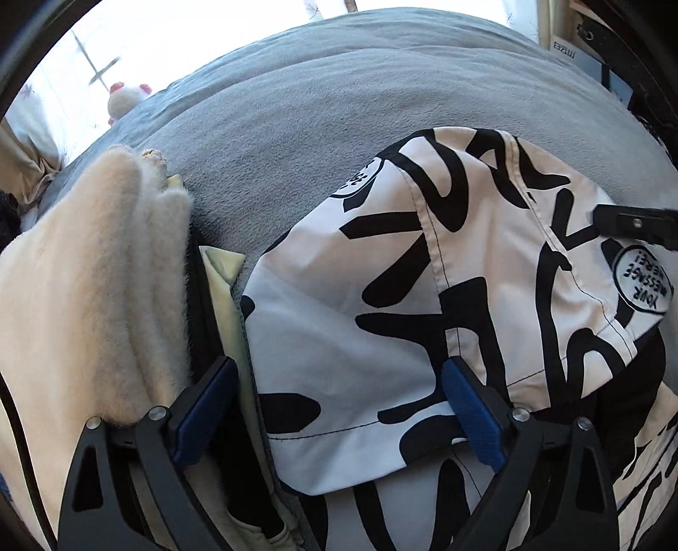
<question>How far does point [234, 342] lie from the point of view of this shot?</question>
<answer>I'd say 12.2 cm.</answer>
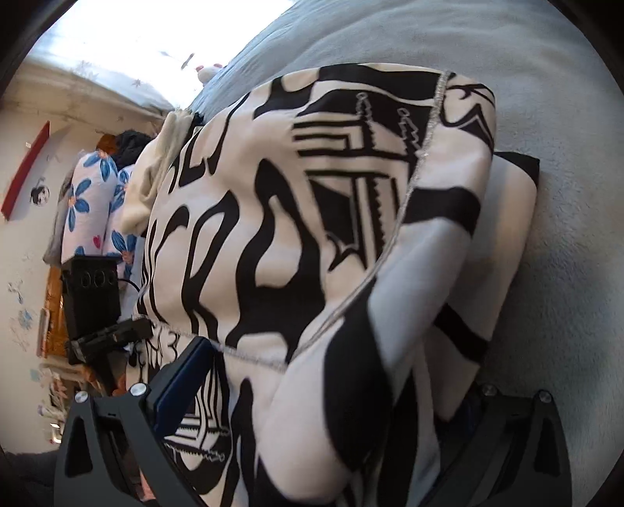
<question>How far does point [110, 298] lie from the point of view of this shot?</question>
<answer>I'd say 18.9 cm.</answer>
